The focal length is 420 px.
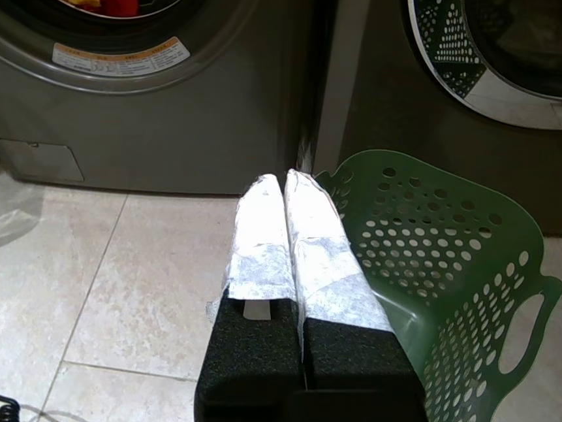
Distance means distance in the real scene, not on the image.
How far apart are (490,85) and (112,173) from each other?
728mm

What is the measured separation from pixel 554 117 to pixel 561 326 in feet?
1.317

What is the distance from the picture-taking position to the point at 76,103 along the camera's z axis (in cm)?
74.0

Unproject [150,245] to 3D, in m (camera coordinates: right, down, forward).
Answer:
(-0.279, 0.074, 0.874)

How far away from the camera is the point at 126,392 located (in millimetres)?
694

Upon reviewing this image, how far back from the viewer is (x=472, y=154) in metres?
0.754

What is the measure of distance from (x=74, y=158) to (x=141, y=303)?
1.125 ft

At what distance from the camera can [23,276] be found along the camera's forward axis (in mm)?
811

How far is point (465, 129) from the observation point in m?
0.712

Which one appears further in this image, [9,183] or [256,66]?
[9,183]

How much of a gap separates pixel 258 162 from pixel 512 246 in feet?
1.550

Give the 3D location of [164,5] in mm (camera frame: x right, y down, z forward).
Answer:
(-218, -382, 756)

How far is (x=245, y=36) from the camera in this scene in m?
0.640

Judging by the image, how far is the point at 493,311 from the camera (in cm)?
59.1

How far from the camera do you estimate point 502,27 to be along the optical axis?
0.579m

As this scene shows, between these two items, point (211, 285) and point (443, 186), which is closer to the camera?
point (443, 186)

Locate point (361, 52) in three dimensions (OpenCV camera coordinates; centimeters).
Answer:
(11.9, -23.7, 63.5)

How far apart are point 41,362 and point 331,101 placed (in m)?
0.686

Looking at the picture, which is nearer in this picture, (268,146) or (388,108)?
(388,108)

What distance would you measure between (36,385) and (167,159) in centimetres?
47.5

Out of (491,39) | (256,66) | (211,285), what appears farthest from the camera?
(211,285)

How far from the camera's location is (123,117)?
2.504 feet

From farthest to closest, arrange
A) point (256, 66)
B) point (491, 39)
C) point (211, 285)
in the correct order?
point (211, 285)
point (256, 66)
point (491, 39)
